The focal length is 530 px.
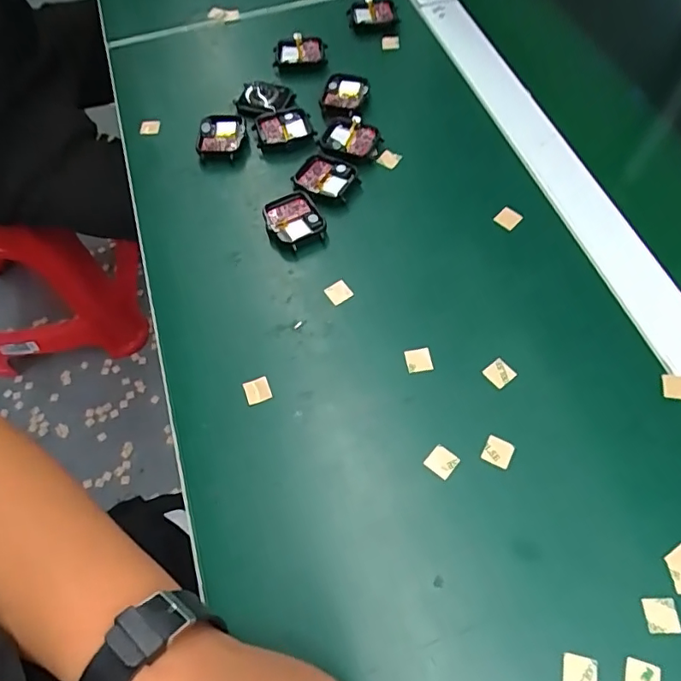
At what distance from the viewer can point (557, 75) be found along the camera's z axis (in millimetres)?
768

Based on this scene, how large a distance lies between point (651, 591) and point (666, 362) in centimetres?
13.6

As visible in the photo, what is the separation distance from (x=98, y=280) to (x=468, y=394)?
0.964m

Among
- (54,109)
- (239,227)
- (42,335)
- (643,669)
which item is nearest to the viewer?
(643,669)

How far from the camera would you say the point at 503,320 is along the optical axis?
0.345 m

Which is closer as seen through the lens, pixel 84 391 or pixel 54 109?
pixel 54 109

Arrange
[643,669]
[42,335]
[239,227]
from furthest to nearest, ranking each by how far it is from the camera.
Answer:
[42,335]
[239,227]
[643,669]

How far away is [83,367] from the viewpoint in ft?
3.757

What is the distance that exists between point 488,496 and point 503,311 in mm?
121

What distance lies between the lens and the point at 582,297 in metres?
0.353

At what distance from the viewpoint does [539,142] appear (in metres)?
0.427

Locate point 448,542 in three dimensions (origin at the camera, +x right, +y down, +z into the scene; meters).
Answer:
(0.058, 0.109, 0.284)

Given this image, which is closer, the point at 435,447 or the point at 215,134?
the point at 435,447

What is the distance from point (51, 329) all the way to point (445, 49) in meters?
0.913

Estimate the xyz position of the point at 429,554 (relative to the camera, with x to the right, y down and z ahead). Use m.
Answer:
(0.048, 0.114, 0.282)

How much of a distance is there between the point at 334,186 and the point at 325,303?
0.101m

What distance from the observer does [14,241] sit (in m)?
0.848

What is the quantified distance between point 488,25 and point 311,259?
47.0 centimetres

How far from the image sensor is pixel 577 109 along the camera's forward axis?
83.4cm

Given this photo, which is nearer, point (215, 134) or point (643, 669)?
point (643, 669)

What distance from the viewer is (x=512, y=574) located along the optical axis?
0.901 ft

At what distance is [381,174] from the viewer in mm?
415

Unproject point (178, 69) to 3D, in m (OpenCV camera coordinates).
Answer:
(-0.185, -0.309, 0.602)
